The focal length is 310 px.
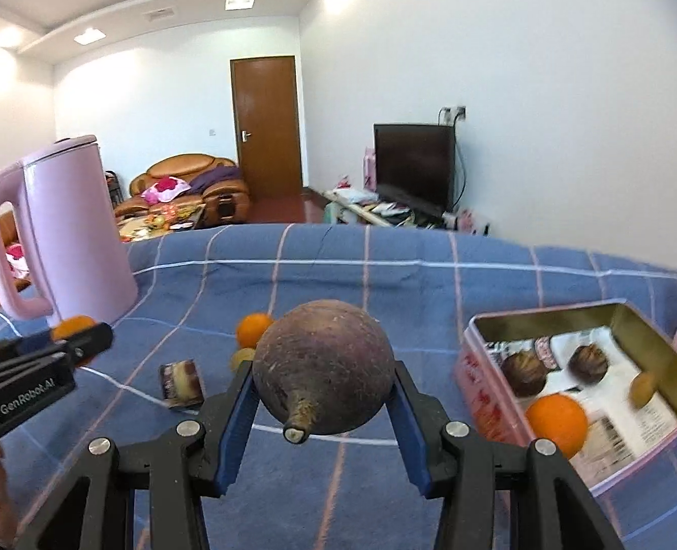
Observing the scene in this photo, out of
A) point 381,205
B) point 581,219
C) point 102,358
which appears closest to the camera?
point 102,358

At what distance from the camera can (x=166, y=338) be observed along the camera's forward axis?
26.2 cm

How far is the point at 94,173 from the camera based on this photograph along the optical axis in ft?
0.827

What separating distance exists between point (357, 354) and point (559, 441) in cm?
14.0

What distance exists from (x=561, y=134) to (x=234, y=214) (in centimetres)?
294.2

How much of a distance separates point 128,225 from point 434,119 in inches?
83.11

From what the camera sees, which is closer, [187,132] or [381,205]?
[381,205]

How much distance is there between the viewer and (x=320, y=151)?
11.754ft

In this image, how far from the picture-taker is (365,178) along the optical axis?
2.367 m

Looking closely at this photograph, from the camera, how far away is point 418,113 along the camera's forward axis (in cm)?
172.4

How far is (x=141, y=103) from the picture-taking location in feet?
9.986

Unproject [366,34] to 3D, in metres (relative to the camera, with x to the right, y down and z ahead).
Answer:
(0.263, -1.962, 1.990)

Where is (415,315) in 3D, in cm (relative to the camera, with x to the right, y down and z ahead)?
(7.0, 3.6, 27.8)

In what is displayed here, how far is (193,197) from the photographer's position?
2.885 m

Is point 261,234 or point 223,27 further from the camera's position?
point 223,27

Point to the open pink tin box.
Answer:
[623,438]

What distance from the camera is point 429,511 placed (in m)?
0.125

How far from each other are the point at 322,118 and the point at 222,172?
131.6cm

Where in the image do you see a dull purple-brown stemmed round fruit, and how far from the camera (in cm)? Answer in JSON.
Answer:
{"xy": [324, 375], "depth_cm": 8.6}
